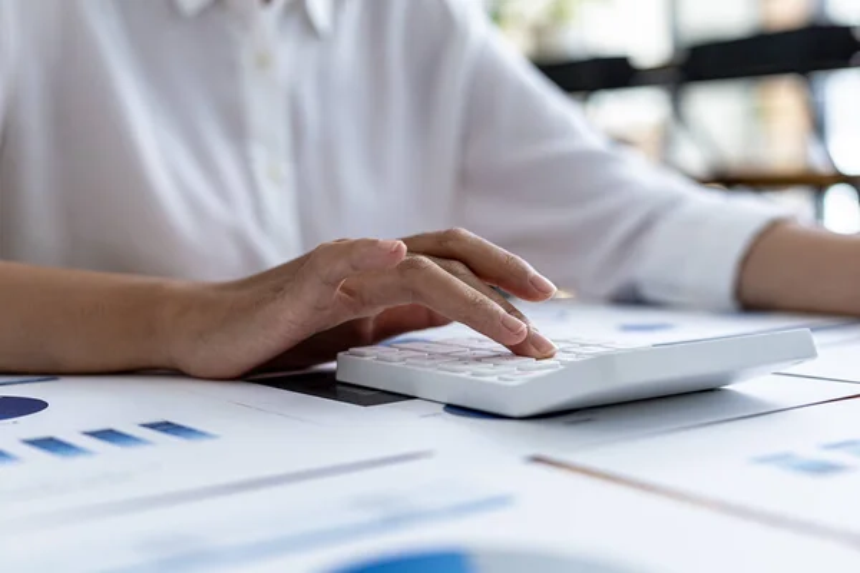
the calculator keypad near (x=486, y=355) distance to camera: 0.703 m.
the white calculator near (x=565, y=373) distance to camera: 0.627 m.
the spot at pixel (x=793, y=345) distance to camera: 0.672 m.
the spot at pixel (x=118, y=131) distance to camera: 0.942 m.
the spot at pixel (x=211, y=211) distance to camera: 0.986 m.
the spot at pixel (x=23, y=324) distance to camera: 0.777 m.
